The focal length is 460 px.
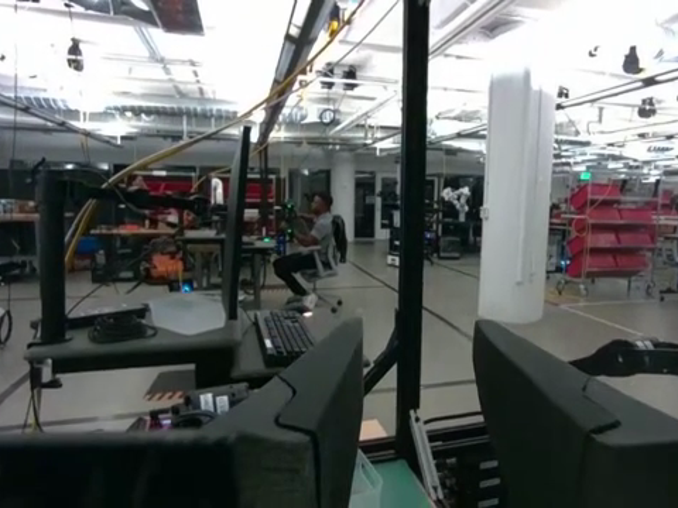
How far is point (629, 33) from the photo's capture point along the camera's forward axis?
14.396 ft

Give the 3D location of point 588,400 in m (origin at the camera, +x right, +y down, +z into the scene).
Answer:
(0.037, 0.022, 0.064)

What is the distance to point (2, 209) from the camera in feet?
16.84

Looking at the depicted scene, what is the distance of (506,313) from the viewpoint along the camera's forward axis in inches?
175.95

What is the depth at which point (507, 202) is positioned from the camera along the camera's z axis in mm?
4384

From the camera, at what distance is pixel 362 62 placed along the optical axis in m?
5.57

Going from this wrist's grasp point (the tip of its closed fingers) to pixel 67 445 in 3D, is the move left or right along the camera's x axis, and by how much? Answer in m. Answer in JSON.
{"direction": "left", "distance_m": 0.040}

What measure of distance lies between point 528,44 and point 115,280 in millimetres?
5185

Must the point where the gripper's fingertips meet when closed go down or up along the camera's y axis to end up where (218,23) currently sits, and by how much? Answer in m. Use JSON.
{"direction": "up", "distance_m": 2.169}

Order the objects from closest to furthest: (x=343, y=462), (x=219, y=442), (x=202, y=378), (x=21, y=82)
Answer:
(x=219, y=442) < (x=343, y=462) < (x=202, y=378) < (x=21, y=82)

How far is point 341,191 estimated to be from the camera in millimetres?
6018

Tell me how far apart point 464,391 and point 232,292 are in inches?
94.89

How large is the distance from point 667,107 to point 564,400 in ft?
22.15

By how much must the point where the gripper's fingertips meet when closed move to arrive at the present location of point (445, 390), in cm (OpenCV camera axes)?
(73.2, 93.7, 304.1)

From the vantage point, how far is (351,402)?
84mm

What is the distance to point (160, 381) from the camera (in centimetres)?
330.5

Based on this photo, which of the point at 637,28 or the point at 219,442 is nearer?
the point at 219,442

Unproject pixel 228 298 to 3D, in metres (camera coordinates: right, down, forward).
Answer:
(-0.280, 0.114, 1.194)

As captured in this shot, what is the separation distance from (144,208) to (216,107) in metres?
4.88

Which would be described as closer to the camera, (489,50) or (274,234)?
(489,50)

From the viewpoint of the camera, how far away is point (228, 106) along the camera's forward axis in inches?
226.36

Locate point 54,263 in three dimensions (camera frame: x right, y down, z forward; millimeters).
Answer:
(-636, 21, 1078)

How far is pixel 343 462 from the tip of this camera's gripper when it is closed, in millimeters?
38

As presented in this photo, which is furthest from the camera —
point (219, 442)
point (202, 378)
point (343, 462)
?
point (202, 378)

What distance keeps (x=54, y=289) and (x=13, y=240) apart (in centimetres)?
505.1

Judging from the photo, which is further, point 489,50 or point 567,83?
point 567,83

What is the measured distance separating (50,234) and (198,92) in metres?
5.07
